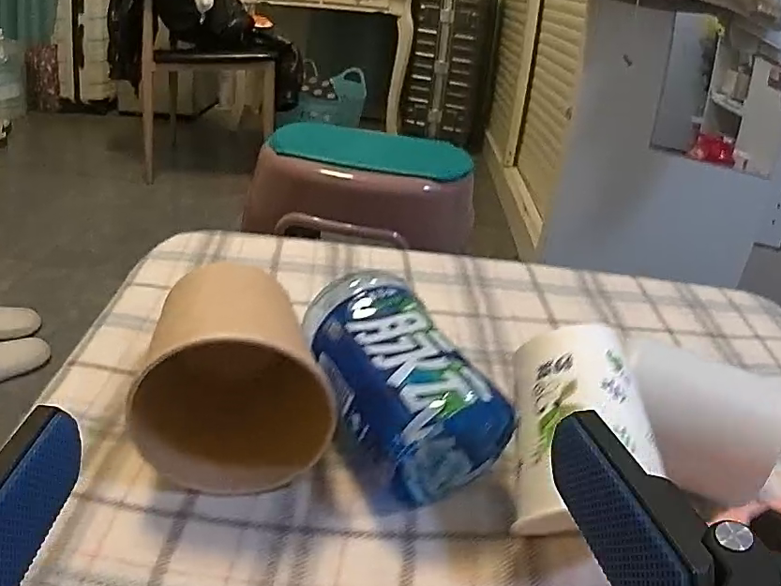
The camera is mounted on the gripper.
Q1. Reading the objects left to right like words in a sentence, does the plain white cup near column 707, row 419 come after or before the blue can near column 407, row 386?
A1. after

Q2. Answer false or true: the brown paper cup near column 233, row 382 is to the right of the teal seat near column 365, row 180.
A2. false

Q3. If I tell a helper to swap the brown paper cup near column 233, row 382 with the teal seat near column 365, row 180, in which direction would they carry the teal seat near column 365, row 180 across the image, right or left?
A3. left

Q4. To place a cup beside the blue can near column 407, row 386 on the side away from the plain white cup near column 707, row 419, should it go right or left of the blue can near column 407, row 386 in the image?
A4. left

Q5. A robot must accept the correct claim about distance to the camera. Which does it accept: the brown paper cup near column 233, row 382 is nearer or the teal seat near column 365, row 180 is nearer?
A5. the brown paper cup is nearer

